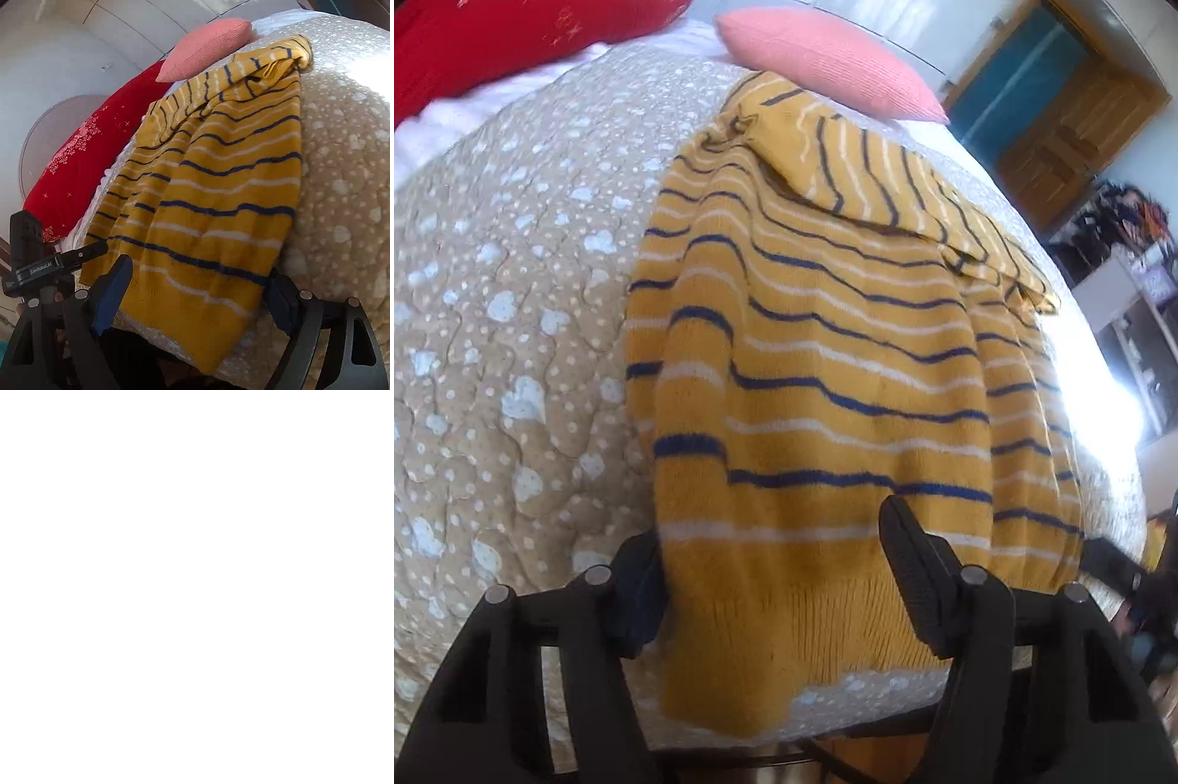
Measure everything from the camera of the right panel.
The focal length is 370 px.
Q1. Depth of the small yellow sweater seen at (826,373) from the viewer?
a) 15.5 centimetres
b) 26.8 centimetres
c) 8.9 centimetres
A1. a

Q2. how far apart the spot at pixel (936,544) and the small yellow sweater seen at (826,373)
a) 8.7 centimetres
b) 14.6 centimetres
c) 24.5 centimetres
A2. a

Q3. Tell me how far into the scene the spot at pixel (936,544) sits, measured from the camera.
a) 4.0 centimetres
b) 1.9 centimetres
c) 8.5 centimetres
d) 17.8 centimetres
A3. c

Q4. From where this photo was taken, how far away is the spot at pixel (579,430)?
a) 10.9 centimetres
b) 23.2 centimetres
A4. a

